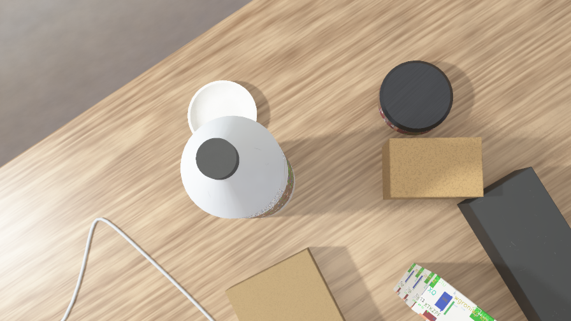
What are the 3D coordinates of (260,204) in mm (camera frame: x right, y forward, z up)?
(-21, 529, -37)

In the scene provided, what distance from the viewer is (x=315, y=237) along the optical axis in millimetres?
760

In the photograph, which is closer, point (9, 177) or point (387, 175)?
point (387, 175)

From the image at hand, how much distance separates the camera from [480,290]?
74.3 centimetres

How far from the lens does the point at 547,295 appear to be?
67.8 cm

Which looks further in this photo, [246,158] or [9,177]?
[9,177]

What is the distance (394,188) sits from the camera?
0.673 meters

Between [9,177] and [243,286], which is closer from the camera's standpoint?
[243,286]

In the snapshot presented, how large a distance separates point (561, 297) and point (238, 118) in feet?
1.331

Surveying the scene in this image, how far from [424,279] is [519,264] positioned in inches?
4.96

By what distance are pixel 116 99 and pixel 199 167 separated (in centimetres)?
37.0

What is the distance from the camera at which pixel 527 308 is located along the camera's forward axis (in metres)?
0.705

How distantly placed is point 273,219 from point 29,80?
48.9 centimetres

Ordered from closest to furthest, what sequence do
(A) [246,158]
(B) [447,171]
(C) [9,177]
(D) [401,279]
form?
(A) [246,158], (B) [447,171], (D) [401,279], (C) [9,177]

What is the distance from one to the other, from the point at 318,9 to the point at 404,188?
0.849 ft

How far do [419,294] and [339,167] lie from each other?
0.696 ft

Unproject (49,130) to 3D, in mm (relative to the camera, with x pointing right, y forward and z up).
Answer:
(-457, 1226, 57)

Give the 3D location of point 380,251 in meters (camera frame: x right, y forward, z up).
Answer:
(0.113, 0.754, -0.108)

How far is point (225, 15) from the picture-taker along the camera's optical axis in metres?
1.233

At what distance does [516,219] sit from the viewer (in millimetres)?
687

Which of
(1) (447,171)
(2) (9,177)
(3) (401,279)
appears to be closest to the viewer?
(1) (447,171)

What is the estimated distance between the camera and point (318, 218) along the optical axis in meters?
0.762

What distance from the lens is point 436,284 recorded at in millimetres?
590
